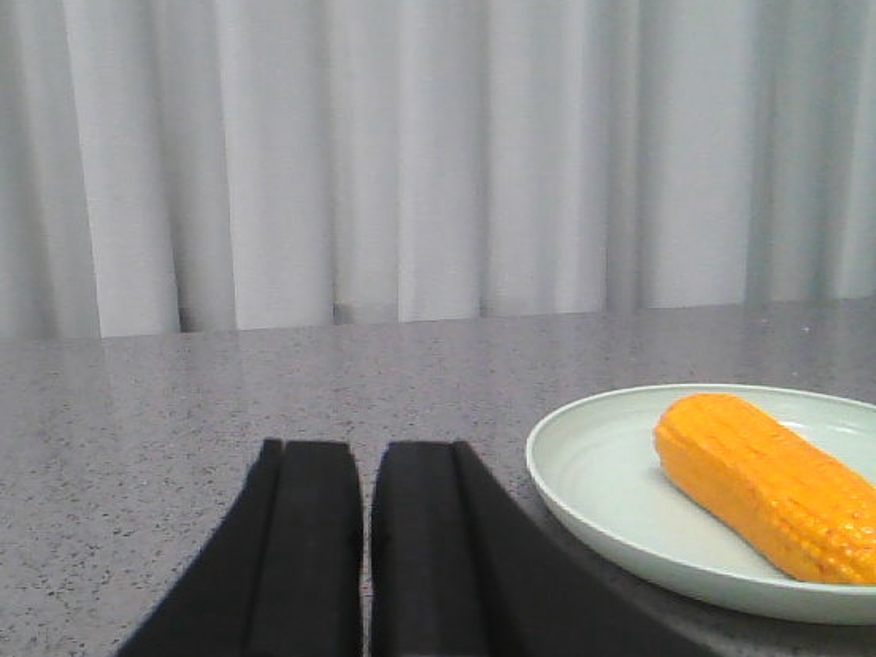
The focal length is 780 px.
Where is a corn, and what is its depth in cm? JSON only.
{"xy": [803, 508], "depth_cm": 28.7}
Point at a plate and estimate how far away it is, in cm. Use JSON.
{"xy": [602, 483], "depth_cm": 37.3}
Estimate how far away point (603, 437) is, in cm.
40.8
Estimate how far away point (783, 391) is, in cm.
41.8
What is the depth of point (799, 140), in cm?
69.3
